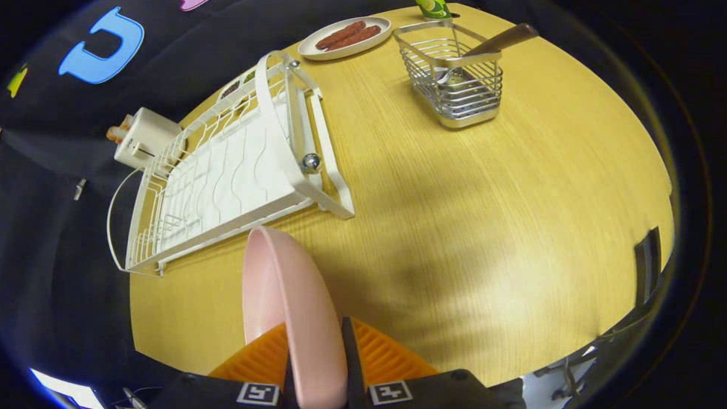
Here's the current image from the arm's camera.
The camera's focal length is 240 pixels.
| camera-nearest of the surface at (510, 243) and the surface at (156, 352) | the surface at (510, 243) |
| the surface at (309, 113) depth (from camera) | 30.6 cm |
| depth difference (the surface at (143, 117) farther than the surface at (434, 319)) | 16.9 cm |
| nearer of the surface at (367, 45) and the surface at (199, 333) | the surface at (199, 333) |
